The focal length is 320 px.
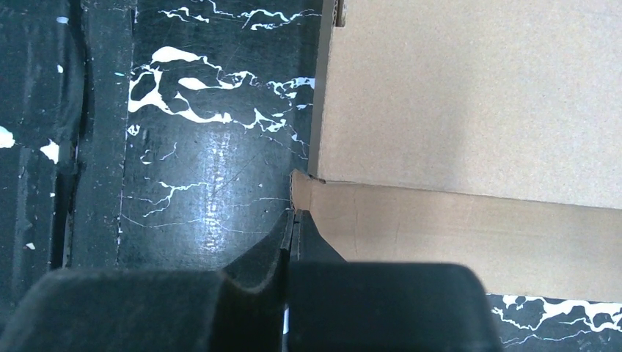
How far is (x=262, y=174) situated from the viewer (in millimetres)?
187

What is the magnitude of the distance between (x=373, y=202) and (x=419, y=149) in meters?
0.039

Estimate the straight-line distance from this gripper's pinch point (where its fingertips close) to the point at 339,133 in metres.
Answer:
0.056

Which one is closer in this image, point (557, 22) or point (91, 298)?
point (91, 298)

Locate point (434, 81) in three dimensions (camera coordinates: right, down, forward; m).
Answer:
(0.069, -0.055, 0.178)

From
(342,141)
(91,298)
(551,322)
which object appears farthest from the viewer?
(551,322)

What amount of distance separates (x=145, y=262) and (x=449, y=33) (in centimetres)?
21.9

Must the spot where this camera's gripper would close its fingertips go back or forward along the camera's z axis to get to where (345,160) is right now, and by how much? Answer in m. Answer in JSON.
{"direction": "forward", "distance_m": 0.028}

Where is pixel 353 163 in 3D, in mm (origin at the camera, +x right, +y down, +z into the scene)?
(23, -9, 177)

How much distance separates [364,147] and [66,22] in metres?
0.183

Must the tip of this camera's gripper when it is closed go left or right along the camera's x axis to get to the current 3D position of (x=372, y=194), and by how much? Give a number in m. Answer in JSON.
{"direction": "right", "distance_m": 0.042}

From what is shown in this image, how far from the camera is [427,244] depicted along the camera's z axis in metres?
0.186

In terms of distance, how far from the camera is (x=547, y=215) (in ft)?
0.617

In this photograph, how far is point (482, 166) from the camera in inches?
7.12

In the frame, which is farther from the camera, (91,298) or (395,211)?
(395,211)

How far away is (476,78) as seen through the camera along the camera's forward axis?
0.586 feet

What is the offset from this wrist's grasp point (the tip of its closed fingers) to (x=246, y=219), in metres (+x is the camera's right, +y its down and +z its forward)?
(-0.031, 0.006, 0.039)

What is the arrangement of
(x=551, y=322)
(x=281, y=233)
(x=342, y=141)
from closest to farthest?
(x=281, y=233) → (x=342, y=141) → (x=551, y=322)

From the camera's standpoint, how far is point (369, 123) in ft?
0.582

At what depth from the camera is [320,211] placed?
0.181 m

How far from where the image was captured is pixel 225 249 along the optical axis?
7.41 inches

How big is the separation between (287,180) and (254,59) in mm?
73

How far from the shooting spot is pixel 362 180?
17.8cm

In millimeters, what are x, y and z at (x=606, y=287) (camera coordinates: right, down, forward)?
(187, 69, 199)

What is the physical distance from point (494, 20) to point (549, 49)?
1.43 inches

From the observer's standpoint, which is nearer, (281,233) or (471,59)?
(281,233)

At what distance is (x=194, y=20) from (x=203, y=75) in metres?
0.031
